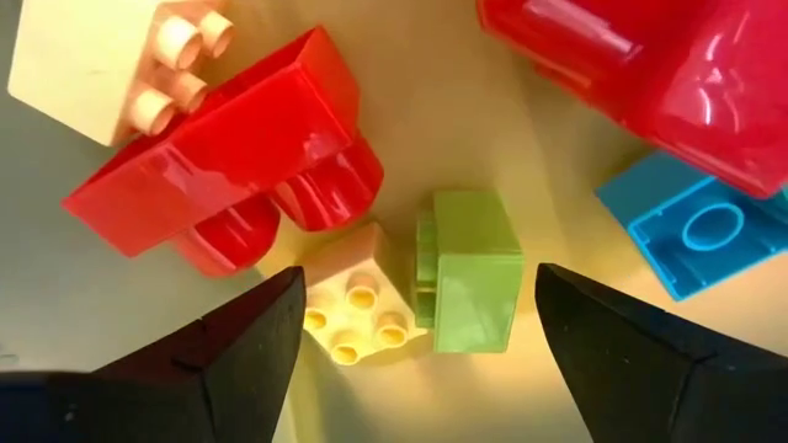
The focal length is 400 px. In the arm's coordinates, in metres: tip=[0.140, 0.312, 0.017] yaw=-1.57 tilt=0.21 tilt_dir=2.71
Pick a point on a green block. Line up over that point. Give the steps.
Green block: pixel (468, 271)
Where the gripper would land: (431, 287)
Error right in the image ≈ 0.008 m
Error up in the image ≈ 0.014 m
Image right, in the arm's axes = (cos(yaw), sin(yaw)) = (cos(-1.57), sin(-1.57)) = (0.001, -1.000)
Image up, in the arm's axes = (-sin(yaw), cos(yaw)) = (1.000, 0.001)
Move = error right × image right + error up × image up = 0.008 × (0.001, -1.000) + 0.014 × (1.000, 0.001) = (0.014, -0.008) m
New position = tip + move = (0.140, 0.312) + (0.014, -0.008) = (0.154, 0.304) m
Distance to move = √(0.014² + (-0.008)²) = 0.016 m
Lined up before the move (within 0.02 m)? 0.016 < 0.02, so yes
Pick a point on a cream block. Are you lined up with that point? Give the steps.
Cream block: pixel (355, 295)
Where the gripper would land: (431, 287)
Error right in the image ≈ -0.021 m
Error up in the image ≈ -0.005 m
Image right, in the arm's axes = (cos(yaw), sin(yaw)) = (cos(-1.57), sin(-1.57)) = (0.001, -1.000)
Image up, in the arm's axes = (-sin(yaw), cos(yaw)) = (1.000, 0.001)
Move = error right × image right + error up × image up = -0.021 × (0.001, -1.000) + (-0.005) × (1.000, 0.001) = (-0.005, 0.021) m
New position = tip + move = (0.140, 0.312) + (-0.005, 0.021) = (0.135, 0.333) m
Distance to move = √((-0.005)² + 0.021²) = 0.022 m
Lined up (within 0.02 m)? 0.022 ≥ 0.02, so no
